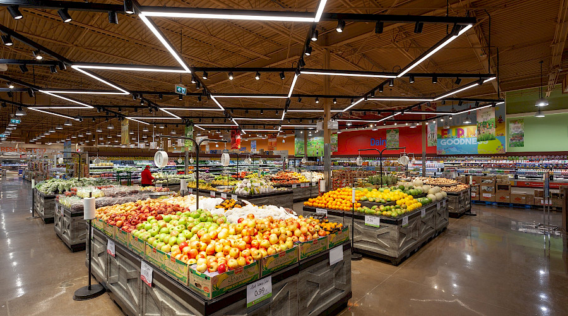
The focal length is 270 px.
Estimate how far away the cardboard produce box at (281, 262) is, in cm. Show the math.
Endpoints: (260, 268), (298, 252)
Actual size ≈ 37.4 cm
Size in pixels = sqrt((298 - 260)^2 + (268 - 252)^2) = 41 px
Depth = focal length * actual size / size in pixels = 270 * 37.4 / 41 = 246.3 cm
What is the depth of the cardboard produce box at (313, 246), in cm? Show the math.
Endpoints: (298, 252), (328, 244)
Actual size ≈ 32.3 cm
Size in pixels = sqrt((328 - 298)^2 + (252 - 244)^2) = 31 px
Depth = focal length * actual size / size in pixels = 270 * 32.3 / 31 = 281.3 cm
